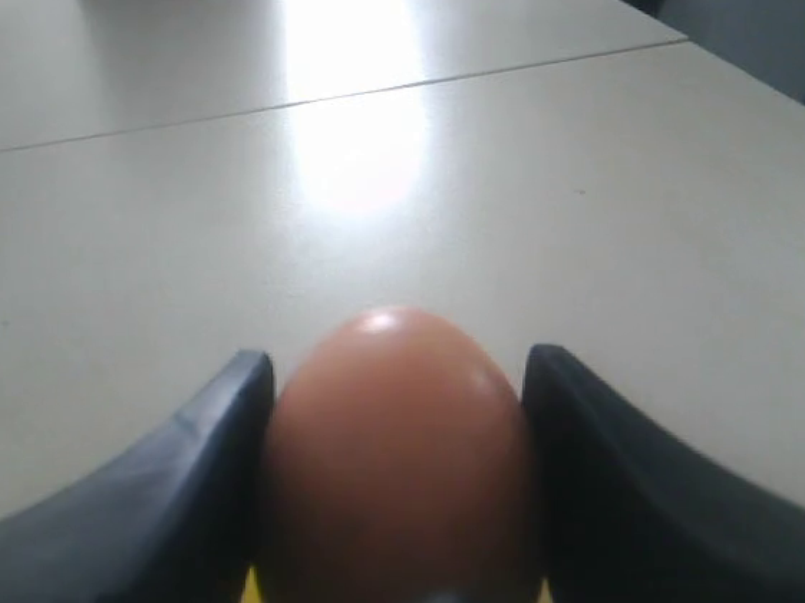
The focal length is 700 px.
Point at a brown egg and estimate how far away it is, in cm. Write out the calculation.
Location: (399, 485)
Opposite edges: (263, 461), (531, 461)
Apparent span = 531 - 263 = 268 px
True span ≈ 3.7 cm
Depth = focal length * true span / apparent span = 700 * 3.7 / 268 = 9.7 cm
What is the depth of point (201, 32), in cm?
62.5
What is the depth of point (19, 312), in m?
0.308
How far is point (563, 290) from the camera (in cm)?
29.0
